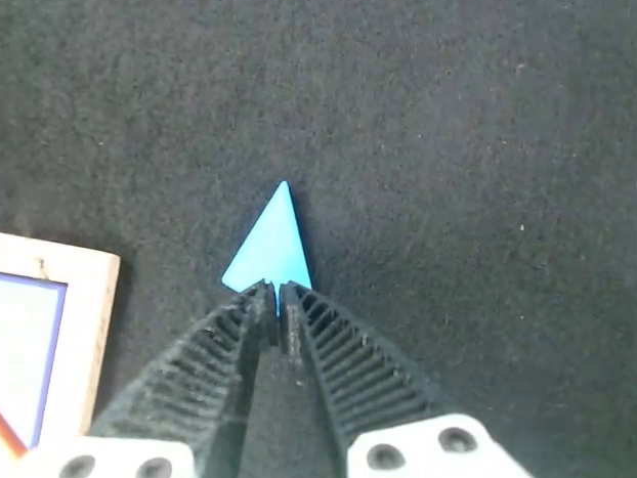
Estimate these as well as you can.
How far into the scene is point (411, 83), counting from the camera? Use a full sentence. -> The picture puts point (411, 83) at a depth of 147 millimeters.
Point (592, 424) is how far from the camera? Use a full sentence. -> Point (592, 424) sits 154 millimeters from the camera.
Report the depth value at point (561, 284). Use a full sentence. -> The picture puts point (561, 284) at a depth of 152 millimeters.
